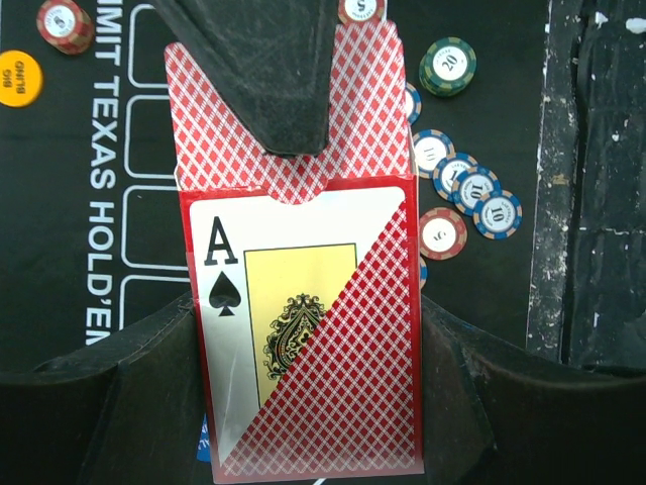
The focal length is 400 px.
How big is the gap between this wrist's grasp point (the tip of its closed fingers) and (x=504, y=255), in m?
0.237

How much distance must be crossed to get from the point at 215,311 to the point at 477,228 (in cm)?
26.8

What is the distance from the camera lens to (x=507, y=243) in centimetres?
32.5

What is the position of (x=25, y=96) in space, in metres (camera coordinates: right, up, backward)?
(-0.259, 0.133, -0.348)

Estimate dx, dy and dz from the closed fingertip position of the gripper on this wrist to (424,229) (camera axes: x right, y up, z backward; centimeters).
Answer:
(8.9, 3.1, -16.7)

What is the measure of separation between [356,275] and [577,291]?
0.997ft

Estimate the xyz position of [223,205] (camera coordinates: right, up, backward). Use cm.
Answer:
(-2.5, 1.1, -10.9)

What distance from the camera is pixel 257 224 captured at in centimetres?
10.9

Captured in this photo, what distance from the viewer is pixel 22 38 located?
0.349 m

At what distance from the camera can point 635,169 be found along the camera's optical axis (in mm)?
322

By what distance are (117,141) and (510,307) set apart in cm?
36.5

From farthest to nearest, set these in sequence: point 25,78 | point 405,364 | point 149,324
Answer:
1. point 25,78
2. point 149,324
3. point 405,364

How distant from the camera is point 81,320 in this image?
0.351 metres

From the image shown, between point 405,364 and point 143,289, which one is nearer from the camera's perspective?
point 405,364

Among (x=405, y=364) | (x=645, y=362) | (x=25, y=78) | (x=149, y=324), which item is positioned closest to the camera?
(x=405, y=364)

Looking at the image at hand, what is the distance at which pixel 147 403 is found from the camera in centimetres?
3.2

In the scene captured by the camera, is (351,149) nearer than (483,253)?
Yes

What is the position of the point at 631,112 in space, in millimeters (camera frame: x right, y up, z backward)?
(259, 109, -320)

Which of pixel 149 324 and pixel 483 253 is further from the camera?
pixel 483 253

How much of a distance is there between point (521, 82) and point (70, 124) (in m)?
0.390

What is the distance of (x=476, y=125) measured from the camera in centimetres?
32.5

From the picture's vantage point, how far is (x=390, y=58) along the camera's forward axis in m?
0.108

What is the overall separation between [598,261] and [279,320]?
32.7 cm

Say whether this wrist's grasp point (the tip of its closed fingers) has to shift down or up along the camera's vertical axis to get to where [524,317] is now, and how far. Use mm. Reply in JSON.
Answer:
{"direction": "down", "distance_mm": 41}

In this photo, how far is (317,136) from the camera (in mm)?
85

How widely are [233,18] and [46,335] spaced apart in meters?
0.382

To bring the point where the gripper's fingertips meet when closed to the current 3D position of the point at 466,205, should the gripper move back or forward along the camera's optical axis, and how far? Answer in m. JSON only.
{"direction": "forward", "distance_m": 0.172}
